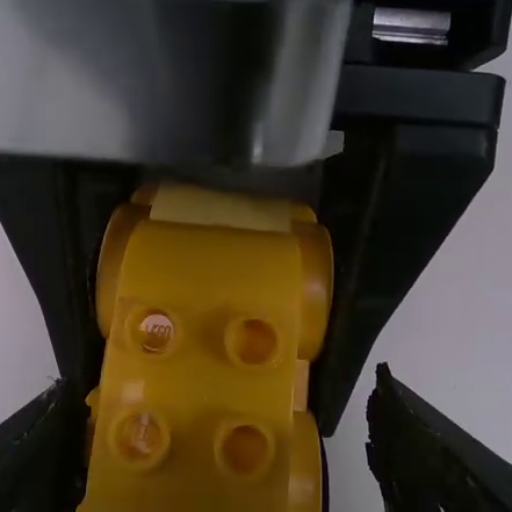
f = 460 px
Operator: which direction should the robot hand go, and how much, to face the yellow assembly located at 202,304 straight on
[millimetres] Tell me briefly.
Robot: Roughly 4 millimeters to the left and 26 millimeters up.
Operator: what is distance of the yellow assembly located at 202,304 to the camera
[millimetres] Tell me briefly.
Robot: About 81 millimeters.
